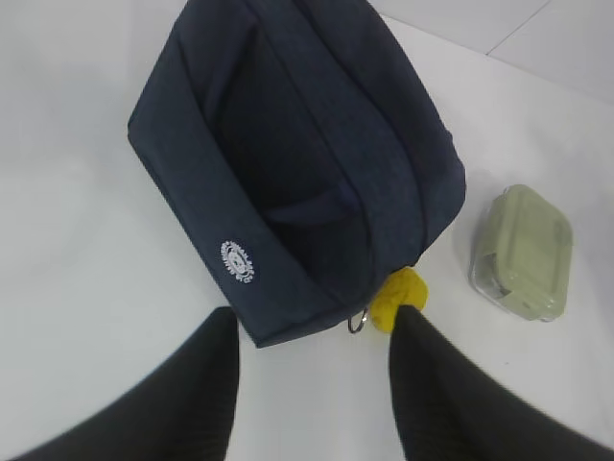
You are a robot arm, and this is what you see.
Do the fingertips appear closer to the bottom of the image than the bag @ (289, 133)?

Yes

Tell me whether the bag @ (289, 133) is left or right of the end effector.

Left

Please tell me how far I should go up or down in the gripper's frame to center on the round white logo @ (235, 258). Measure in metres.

Down: 0.076 metres

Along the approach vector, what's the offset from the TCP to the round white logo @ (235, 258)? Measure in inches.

7.8 inches

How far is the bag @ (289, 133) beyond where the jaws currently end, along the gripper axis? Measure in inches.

6.2 inches

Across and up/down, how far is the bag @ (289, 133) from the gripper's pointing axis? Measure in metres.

Left: 0.013 metres, then up: 0.021 metres

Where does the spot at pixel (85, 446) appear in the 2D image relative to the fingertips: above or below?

Below

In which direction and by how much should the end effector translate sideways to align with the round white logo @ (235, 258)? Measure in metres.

Left: 0.054 metres

